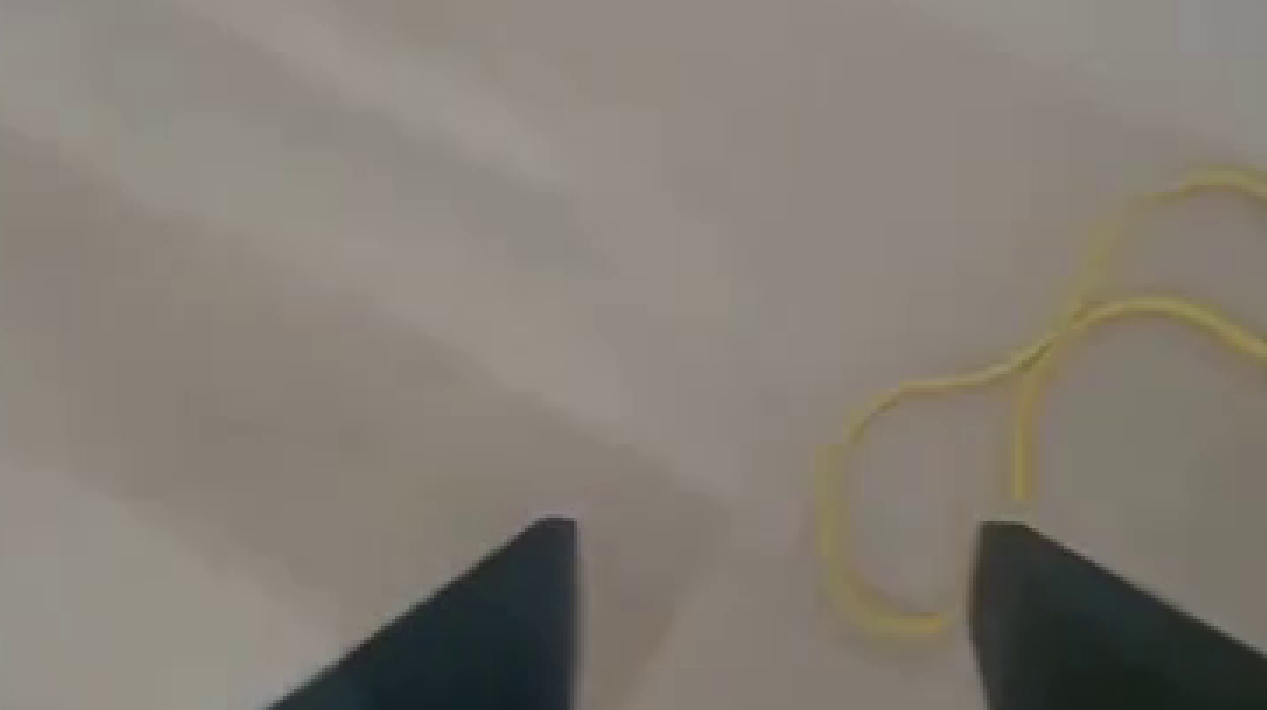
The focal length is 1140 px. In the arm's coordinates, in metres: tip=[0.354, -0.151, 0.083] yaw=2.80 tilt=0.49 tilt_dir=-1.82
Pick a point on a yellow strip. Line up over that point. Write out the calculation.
Yellow strip: at (873, 610)
Going straight down, the gripper lands at: (755, 571)
Gap right in the image ≈ 0.020 m
Gap up in the image ≈ -0.007 m
Image right, in the arm's axes = (cos(yaw), sin(yaw)) = (cos(2.80), sin(2.80)) = (-0.942, 0.335)
Image up, in the arm's axes = (-sin(yaw), cos(yaw)) = (-0.335, -0.942)
Move = gap right * image right + gap up * image up = 0.020 * (-0.942, 0.335) + (-0.007) * (-0.335, -0.942) = (-0.016, 0.013) m
Target = tip + move = (0.354, -0.151) + (-0.016, 0.013) = (0.338, -0.138) m
Distance to move = sqrt((-0.016)^2 + 0.013^2) = 0.021 m
Lined up before the move (within 0.02 m)? 0.021 >= 0.02, so no
